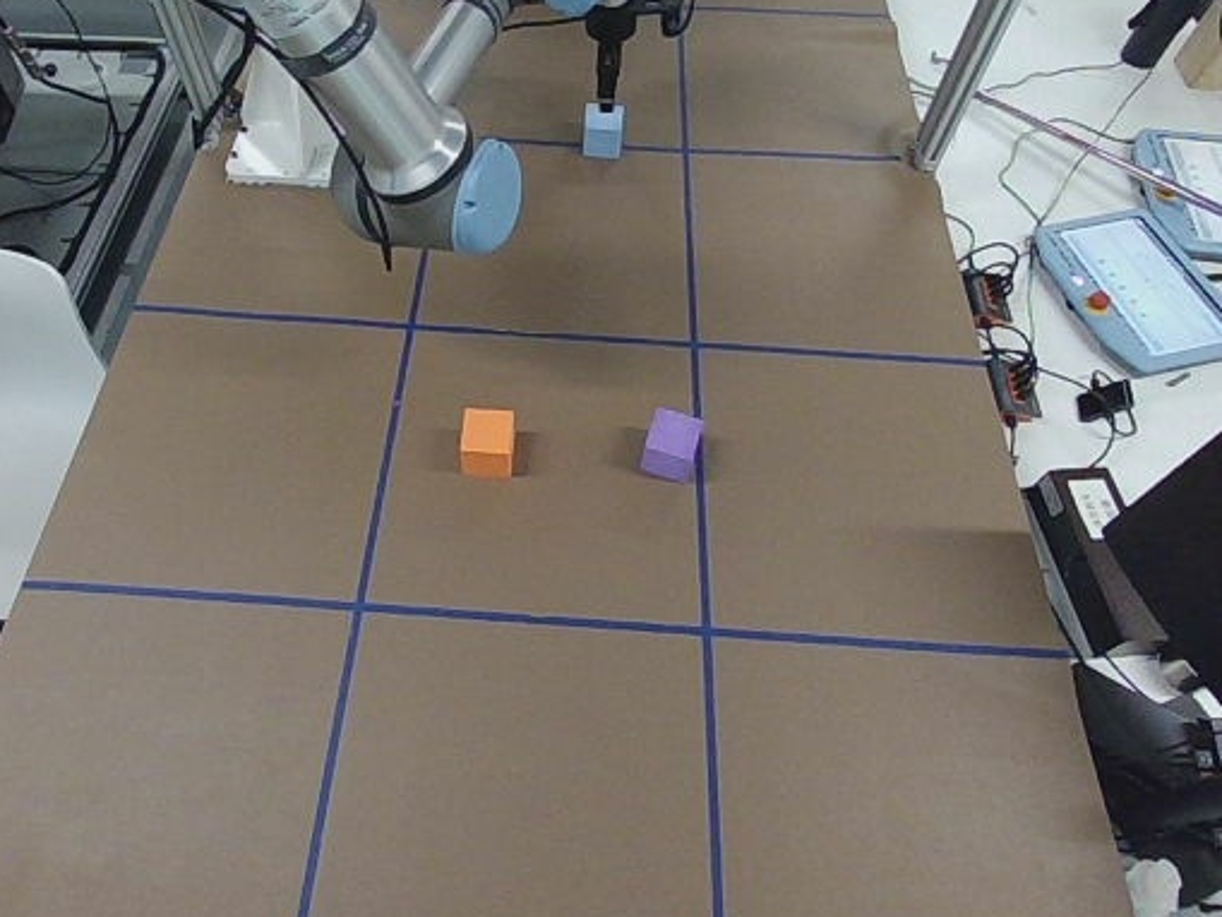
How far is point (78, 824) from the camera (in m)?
0.893
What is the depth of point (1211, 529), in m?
0.867
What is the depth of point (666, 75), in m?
1.569
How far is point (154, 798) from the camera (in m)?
0.908
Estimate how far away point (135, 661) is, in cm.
98.2
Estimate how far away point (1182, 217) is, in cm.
147.7
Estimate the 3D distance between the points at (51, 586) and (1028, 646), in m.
1.114
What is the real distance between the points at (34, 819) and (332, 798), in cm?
29.9
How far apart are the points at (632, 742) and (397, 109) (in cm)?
68.5
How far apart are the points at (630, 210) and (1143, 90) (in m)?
1.111
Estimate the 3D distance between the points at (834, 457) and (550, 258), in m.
0.492
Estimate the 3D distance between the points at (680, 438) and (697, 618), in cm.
21.0
